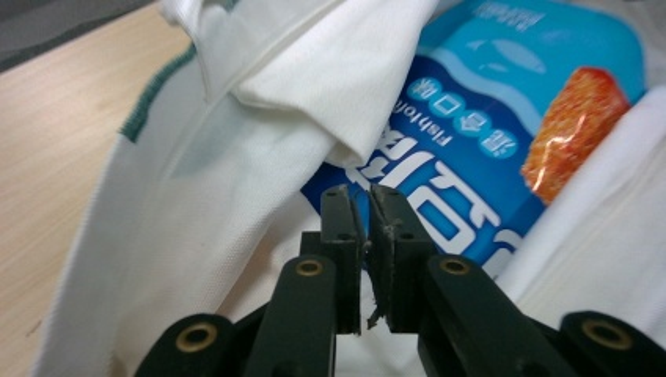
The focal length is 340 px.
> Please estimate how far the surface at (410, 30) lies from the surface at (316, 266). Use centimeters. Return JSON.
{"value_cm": 12.0}
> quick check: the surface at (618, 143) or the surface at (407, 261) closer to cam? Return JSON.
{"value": "surface at (407, 261)"}
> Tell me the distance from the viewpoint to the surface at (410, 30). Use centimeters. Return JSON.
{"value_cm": 14.7}
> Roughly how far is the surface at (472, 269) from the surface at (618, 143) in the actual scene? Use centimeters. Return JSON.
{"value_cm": 13.1}
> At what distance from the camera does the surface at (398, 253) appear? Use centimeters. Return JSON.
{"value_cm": 7.4}
